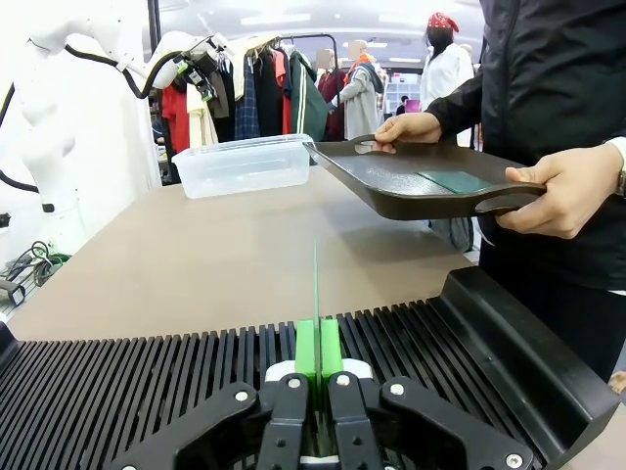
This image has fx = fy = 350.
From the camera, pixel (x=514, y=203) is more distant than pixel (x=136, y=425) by 12 centimetres.
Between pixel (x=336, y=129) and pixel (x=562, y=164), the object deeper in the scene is pixel (x=336, y=129).
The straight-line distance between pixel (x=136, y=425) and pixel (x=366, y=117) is 326 centimetres.
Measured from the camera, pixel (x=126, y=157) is 175 centimetres away.
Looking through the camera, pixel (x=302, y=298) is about 33 centimetres away.
